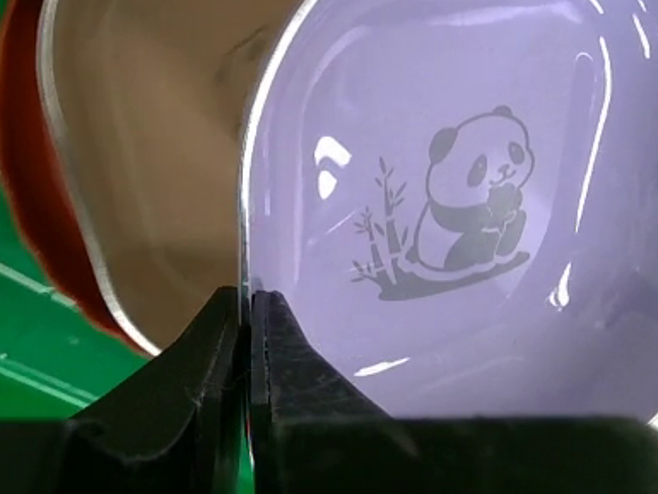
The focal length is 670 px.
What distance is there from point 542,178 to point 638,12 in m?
0.046

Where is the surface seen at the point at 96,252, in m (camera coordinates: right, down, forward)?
(-0.070, 0.002, 0.197)

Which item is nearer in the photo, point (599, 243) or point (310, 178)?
point (310, 178)

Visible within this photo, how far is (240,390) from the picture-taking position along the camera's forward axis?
4.55 inches

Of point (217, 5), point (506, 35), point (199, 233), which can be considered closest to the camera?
point (506, 35)

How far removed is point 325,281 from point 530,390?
73 millimetres

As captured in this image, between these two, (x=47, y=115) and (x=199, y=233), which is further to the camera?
(x=199, y=233)

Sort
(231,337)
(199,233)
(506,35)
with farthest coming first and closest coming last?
(199,233), (506,35), (231,337)

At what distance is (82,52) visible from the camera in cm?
17.8

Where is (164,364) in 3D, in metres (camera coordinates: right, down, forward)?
(-0.024, 0.017, 0.097)

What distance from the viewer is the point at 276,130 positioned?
0.498ft

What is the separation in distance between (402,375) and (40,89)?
5.06 inches

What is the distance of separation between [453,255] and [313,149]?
52 mm

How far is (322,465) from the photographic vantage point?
0.107ft

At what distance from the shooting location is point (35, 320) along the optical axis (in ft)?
0.700

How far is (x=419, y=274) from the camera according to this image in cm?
18.4

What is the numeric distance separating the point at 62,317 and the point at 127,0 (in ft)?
0.342

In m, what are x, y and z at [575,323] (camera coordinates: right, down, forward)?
(0.071, 0.022, 0.201)

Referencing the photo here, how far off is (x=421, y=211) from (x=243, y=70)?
7.1 cm

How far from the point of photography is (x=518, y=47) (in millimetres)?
163

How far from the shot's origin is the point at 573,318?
0.201 metres

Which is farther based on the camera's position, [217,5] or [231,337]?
[217,5]

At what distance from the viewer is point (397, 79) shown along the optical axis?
0.157 metres
